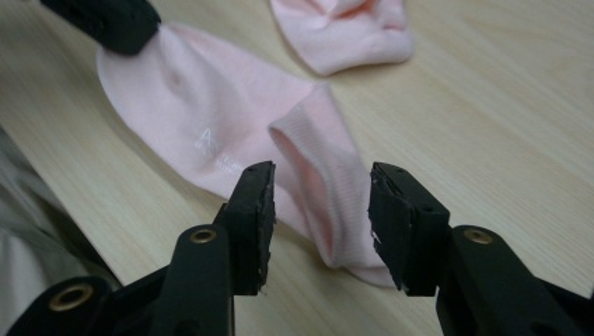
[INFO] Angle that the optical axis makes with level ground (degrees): 68°
